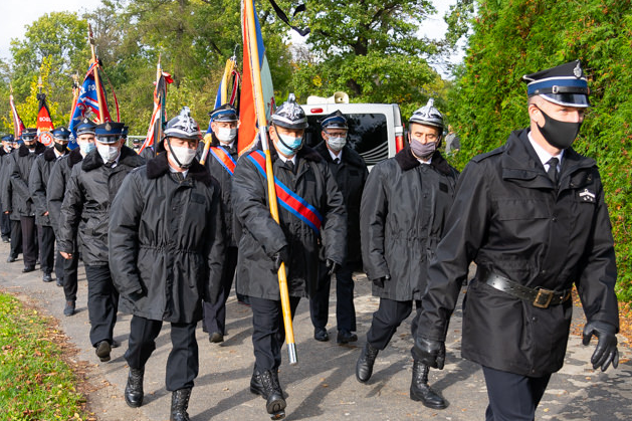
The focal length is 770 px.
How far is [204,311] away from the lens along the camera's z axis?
794 cm

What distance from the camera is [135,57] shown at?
4478 centimetres

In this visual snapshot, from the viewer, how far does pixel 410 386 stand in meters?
6.12

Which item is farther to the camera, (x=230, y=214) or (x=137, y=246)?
(x=230, y=214)

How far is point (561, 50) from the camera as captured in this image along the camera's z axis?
31.4 ft

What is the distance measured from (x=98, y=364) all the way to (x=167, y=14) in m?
32.9

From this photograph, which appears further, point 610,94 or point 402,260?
point 610,94

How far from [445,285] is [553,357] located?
577 millimetres

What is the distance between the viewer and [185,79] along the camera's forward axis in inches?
1508

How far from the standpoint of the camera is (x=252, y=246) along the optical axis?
567 centimetres

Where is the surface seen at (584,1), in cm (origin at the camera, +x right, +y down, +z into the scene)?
(333, -259, 972)

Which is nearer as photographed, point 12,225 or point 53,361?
point 53,361

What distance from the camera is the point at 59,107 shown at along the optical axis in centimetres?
4676

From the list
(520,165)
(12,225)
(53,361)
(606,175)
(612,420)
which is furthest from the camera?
(12,225)

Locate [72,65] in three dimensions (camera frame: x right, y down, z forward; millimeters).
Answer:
(-20387, -12119, 64051)

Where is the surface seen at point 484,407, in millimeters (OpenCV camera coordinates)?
(1256, 1467, 5697)

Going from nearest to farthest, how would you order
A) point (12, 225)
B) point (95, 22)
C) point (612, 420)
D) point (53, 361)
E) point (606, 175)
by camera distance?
1. point (612, 420)
2. point (53, 361)
3. point (606, 175)
4. point (12, 225)
5. point (95, 22)

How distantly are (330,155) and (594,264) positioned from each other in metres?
4.73

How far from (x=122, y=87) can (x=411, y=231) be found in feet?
137

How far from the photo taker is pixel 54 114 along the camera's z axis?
43.2m

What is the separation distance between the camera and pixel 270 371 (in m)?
5.44

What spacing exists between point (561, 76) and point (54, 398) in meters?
4.46

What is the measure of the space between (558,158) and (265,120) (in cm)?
291
